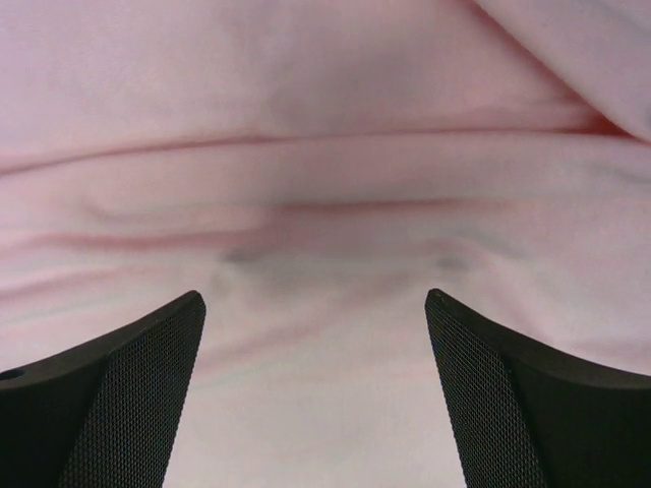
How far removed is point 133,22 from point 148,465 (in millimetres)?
137

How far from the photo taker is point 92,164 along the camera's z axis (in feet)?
0.523

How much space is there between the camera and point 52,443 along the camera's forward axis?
0.069 meters

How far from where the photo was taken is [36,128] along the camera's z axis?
0.154m

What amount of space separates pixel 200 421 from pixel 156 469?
0.132 metres

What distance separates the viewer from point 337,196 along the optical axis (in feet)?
0.514

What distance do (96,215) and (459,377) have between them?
0.517 feet

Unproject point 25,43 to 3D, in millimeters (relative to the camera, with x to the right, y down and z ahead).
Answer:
(-107, -72, 139)

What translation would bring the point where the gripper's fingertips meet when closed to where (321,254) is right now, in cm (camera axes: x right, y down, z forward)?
(0.3, -1.6, 2.1)

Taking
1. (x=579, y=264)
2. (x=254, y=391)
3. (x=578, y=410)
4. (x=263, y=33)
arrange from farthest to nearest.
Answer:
(x=254, y=391) → (x=579, y=264) → (x=263, y=33) → (x=578, y=410)

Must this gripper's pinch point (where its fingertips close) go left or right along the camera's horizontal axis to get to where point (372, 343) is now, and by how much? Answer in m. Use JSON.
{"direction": "right", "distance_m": 0.027}

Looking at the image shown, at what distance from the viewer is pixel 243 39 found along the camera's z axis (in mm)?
132

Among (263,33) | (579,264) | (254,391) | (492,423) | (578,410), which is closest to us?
(578,410)

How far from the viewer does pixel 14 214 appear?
175 mm

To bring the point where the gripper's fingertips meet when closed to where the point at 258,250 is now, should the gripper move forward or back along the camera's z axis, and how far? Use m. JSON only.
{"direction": "forward", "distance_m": 0.023}

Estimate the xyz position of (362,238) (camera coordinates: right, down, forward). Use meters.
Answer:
(0.014, -0.003, 0.164)

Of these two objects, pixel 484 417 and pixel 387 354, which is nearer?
pixel 484 417

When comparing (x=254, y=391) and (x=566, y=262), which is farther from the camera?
(x=254, y=391)

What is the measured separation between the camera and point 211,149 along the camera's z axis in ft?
0.499

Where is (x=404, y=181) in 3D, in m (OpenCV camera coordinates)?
(0.029, -0.024, 0.151)

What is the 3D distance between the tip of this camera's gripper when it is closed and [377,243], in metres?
0.037

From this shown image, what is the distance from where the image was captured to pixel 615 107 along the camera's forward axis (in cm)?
13.1

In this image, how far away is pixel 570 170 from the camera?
14.3 cm

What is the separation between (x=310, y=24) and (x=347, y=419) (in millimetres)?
189

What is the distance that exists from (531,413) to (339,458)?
19.2 centimetres

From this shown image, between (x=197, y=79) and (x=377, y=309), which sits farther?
(x=377, y=309)

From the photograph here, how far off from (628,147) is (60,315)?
0.852 feet
